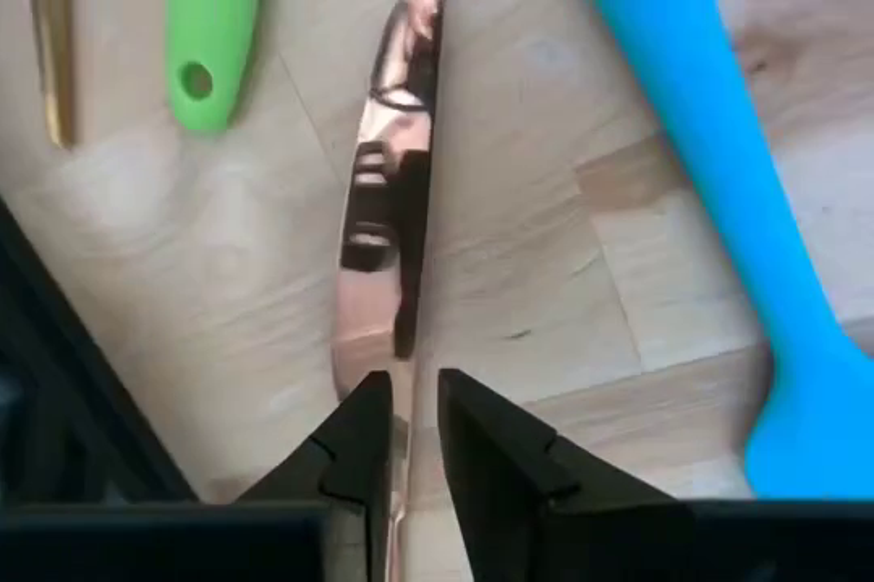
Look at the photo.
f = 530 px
Input: Quick one: lateral offset from the jaws to the blue spatula at column 743, row 210, in mm? Roughly is fine.
Output: right: 58 millimeters
Input: how far left-right is the copper-coloured knife at column 398, row 162 relative to the hand
Answer in mm. Roughly is fine.
Output: left: 2 millimeters
Input: How far away does the blue spatula at column 743, row 210 sit from the point where this was shot, in mm? Roughly is fine.
Output: about 93 millimeters
Input: How far ahead along the tool axis is the copper-coloured knife at column 398, row 162 from the TCP, in mm? Roughly is fine.
Output: about 14 millimeters
